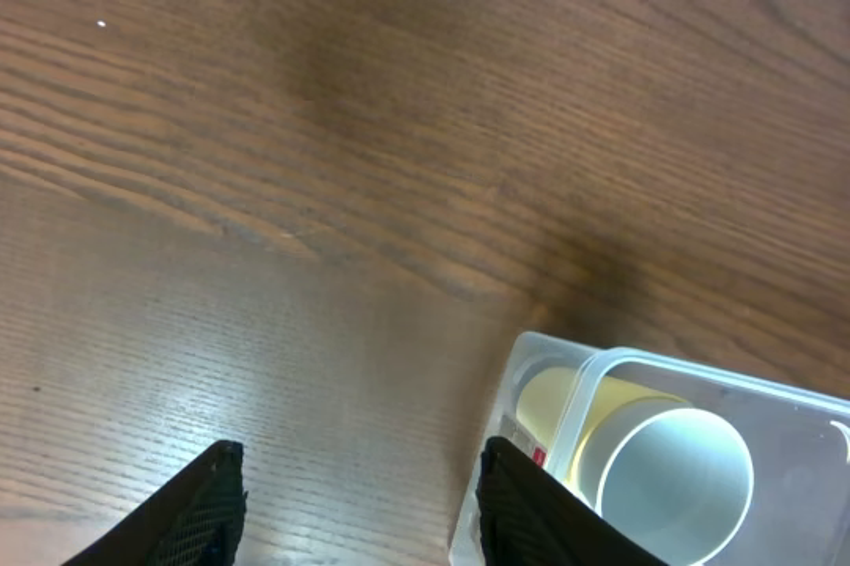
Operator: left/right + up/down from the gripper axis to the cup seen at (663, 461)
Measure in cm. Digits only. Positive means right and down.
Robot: [15.9, 12.1]
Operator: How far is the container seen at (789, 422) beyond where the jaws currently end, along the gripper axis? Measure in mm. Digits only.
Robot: 208
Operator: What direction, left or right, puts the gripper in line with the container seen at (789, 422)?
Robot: right
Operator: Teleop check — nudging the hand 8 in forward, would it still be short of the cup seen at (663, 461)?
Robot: No
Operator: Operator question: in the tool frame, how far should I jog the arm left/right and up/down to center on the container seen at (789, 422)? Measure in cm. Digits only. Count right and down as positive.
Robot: [31.0, 17.3]
